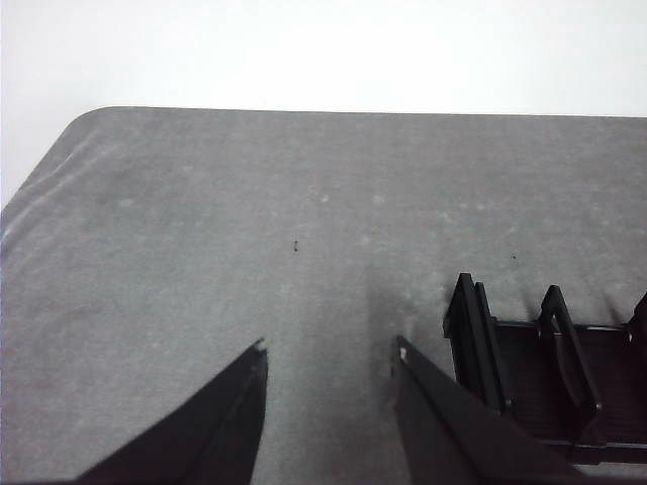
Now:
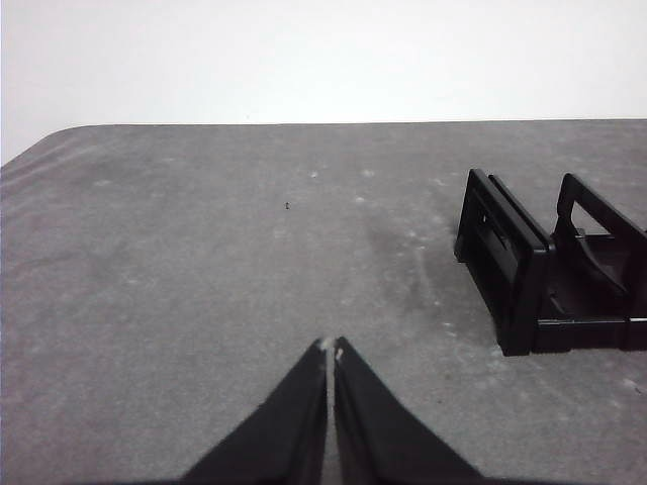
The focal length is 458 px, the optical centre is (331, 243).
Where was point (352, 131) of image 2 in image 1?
[370, 128]
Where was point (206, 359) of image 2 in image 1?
hidden
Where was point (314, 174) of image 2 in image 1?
[326, 197]
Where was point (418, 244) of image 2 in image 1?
[411, 310]
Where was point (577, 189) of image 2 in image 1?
[558, 306]
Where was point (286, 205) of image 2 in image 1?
[295, 246]
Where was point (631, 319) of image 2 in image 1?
[576, 445]
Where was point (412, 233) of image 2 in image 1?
[408, 295]
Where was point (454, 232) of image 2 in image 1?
[446, 299]
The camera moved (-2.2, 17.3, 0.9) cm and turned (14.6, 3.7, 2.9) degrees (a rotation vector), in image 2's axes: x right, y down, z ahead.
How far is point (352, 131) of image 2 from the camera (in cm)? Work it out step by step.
Match in image 1: (370, 128)
Lens distortion: small
Corrected for the turn = (370, 128) rotated by (-14.6, -3.7, -2.9) degrees = (337, 246)
Disparity in y = 246 - 131 = 115 px
Pixels from centre = 246 - 243 = 3 px
Depth = (focal length * move down - pixels from centre * move ahead) / disparity = (458 * 17.3 - 3 * 0.9) / 115 = (7923.4 - 2.7) / 115 = 7920.7 / 115 = 68.9 cm
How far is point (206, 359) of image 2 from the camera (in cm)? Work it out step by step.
Match in image 1: hidden, so can't triangulate
Depth: about 29.2 cm
